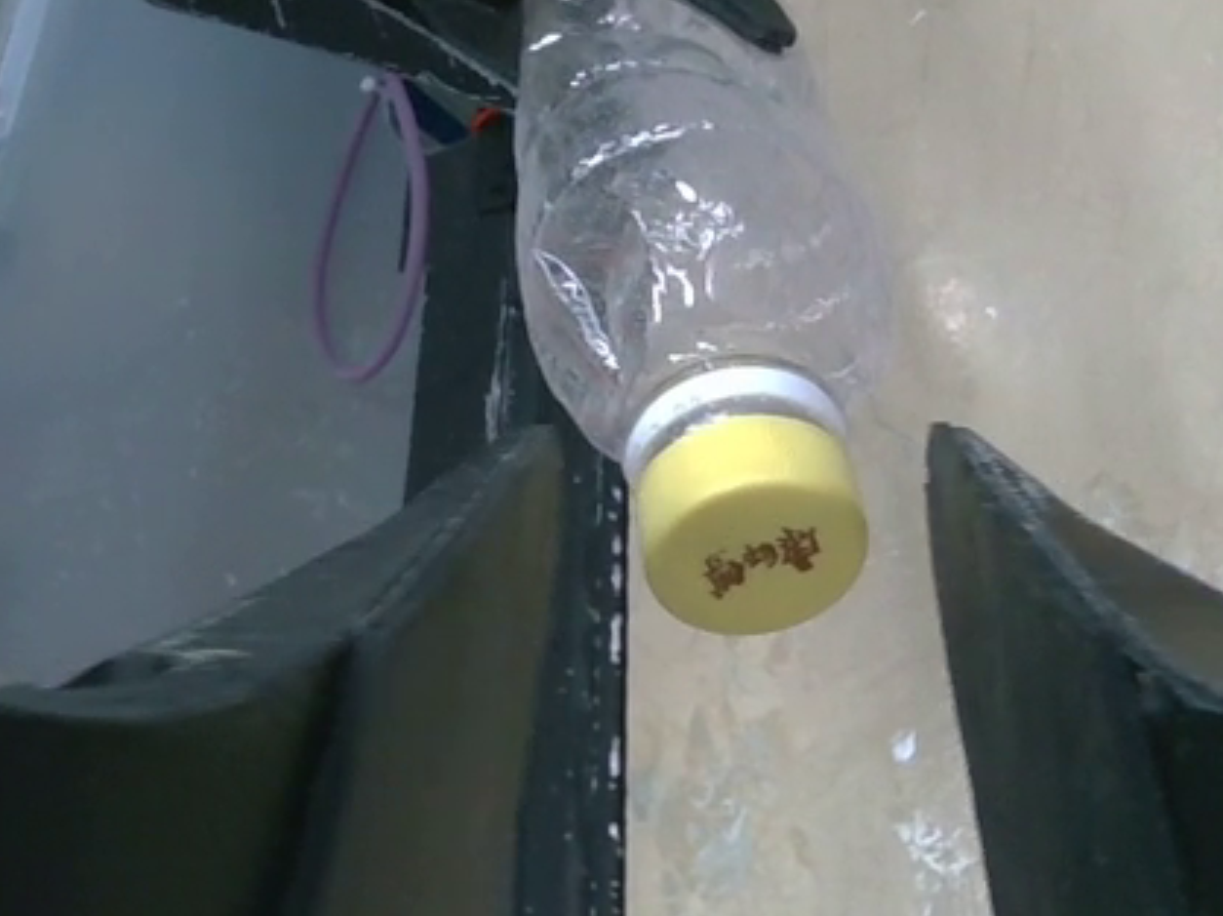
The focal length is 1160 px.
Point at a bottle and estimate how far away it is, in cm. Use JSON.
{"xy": [706, 294], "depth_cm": 16.4}
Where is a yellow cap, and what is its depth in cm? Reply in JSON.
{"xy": [750, 516], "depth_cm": 14.2}
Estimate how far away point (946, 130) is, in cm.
46.5
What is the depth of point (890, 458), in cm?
42.2
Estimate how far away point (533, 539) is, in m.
0.125
